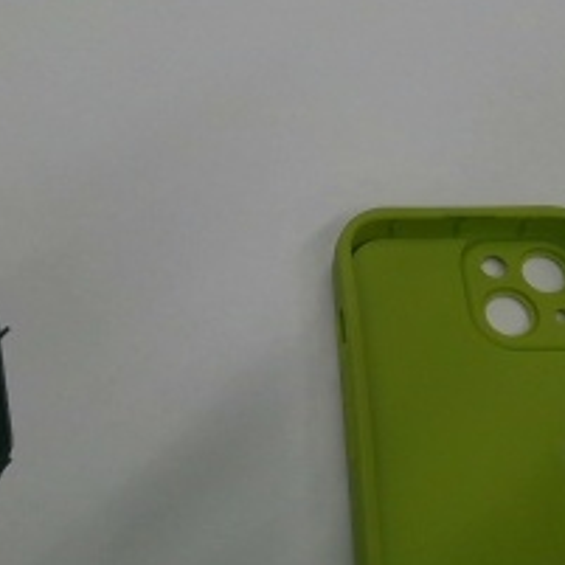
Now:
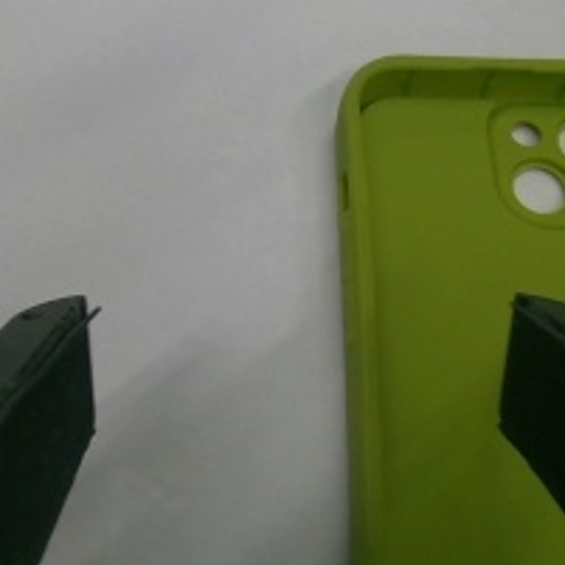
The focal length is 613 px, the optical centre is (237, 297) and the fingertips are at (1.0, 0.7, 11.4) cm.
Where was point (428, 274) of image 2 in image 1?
[416, 394]
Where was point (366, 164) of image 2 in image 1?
[359, 298]
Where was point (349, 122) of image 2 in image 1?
[343, 263]
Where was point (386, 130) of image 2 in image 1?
[375, 268]
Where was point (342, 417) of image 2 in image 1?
[346, 523]
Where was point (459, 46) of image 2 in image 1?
[434, 191]
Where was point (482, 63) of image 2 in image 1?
[453, 211]
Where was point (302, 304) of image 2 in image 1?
[309, 425]
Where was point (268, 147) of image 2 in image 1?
[276, 286]
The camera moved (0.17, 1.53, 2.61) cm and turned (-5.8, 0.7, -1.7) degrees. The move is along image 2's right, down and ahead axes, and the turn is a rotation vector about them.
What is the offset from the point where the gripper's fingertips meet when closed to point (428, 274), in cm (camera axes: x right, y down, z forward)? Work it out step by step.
Match in image 1: (416, 394)
Lens distortion: small
Without the rotation = (416, 394) rotated by (5.8, -0.7, 1.7) degrees = (404, 336)
Parallax in y = 336 - 274 = 62 px
Pixels from centre = 336 - 297 = 39 px
Depth = (focal length * move down - pixels from centre * move ahead) / parallax = (613 * 1.53 - 39 * 2.61) / 62 = (937.89 - 101.79) / 62 = 836.1 / 62 = 13.5 cm
Right of the camera = (x - centre x) * depth / focal length = (428 - 237) * 13.5 / 613 = 4.2 cm
Down from the camera = (y - centre y) * depth / focal length = (274 - 297) * 13.5 / 613 = -0.5 cm
Offset = (right, down, depth) - fingertips = (4.2, -0.5, 13.5) - (1.0, 0.7, 11.4) = (3.2, -1.2, 2.1) cm
If I closed now, would that point be between the fingertips? no
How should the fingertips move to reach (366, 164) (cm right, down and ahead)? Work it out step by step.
Match in image 1: (359, 298)
Lens distortion: small
Without the rotation = (359, 298) rotated by (5.8, -0.7, 1.7) degrees = (353, 239)
Parallax in y = 239 - 164 = 75 px
Pixels from centre = 239 - 297 = -58 px
Depth = (focal length * move down - pixels from centre * move ahead) / parallax = (613 * 1.53 - (-58) * 2.61) / 75 = (937.89 - (-151.38)) / 75 = 1089.27 / 75 = 14.5 cm
Right of the camera = (x - centre x) * depth / focal length = (366 - 237) * 14.5 / 613 = 3.1 cm
Down from the camera = (y - centre y) * depth / focal length = (164 - 297) * 14.5 / 613 = -3.1 cm
Offset = (right, down, depth) - fingertips = (3.1, -3.1, 14.5) - (1.0, 0.7, 11.4) = (2.1, -3.8, 3.1) cm
If I closed now, would that point be between the fingertips? no
